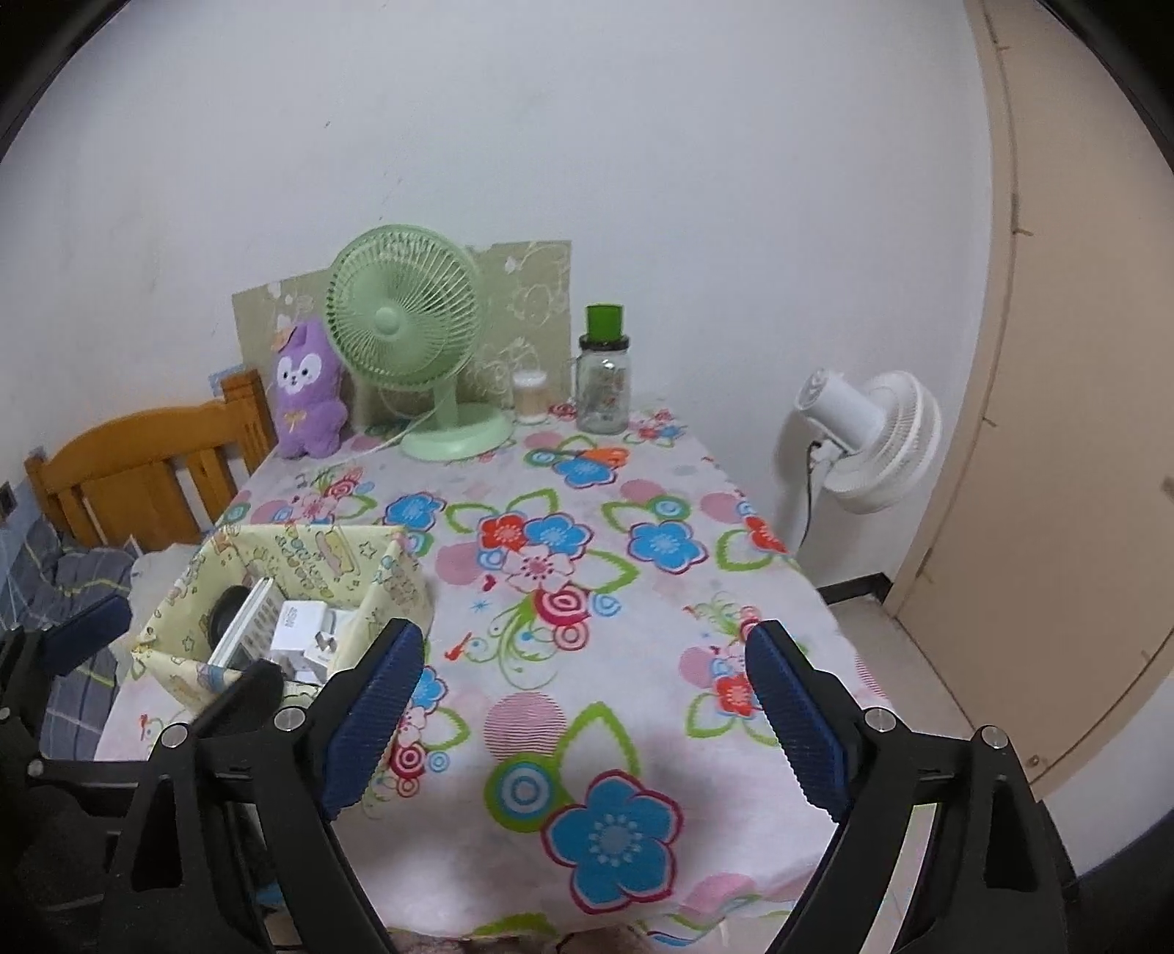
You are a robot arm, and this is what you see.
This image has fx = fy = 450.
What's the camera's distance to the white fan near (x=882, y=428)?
66.3 cm
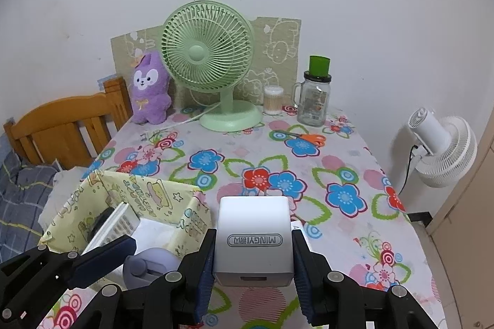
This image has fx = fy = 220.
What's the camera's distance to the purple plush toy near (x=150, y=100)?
53.4 cm
